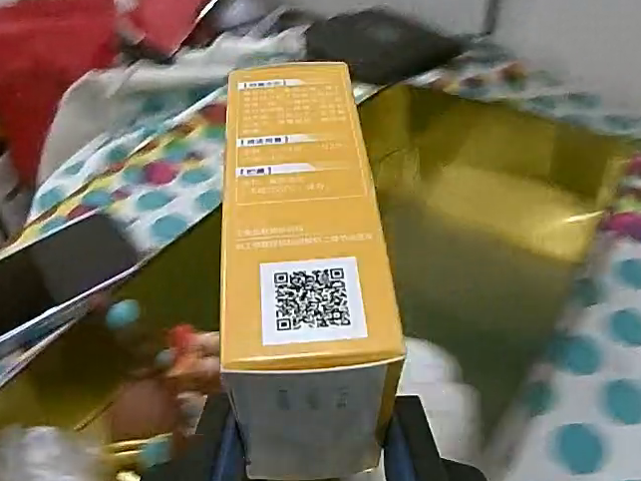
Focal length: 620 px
Does a 7 cm opening suffice to grasp the long yellow box near (x=312, y=334) across its width?
[A] Yes [B] No
A

Before I go further, how long is the long yellow box near (x=312, y=334)?
[A] 4.2 cm [B] 20.2 cm [C] 9.2 cm
C

